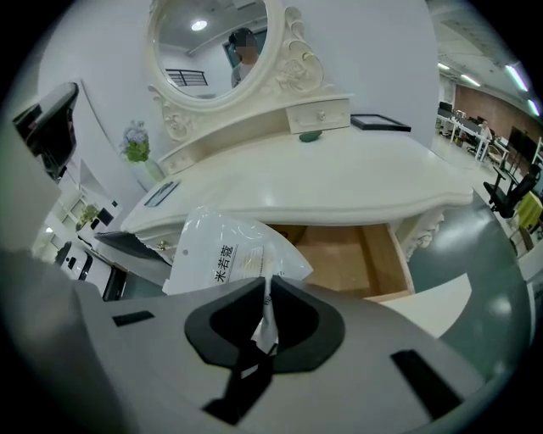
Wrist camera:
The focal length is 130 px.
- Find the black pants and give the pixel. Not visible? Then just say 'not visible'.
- not visible
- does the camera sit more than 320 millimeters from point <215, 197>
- no
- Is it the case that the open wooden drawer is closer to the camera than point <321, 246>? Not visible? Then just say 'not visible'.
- yes
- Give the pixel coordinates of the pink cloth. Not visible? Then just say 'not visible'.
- not visible
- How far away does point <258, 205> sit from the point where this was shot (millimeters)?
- Looks like 155 millimeters.
